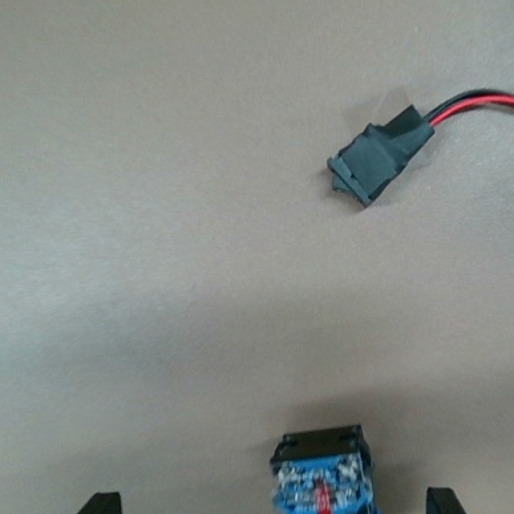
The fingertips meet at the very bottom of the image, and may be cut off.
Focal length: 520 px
| the black connector at x=380, y=162 offset from fingertips along pointing direction (cm) | 2 |
| lateral and vertical gripper move to the black connector at x=380, y=162 (cm; count right and up as positive) | 3, 11 |
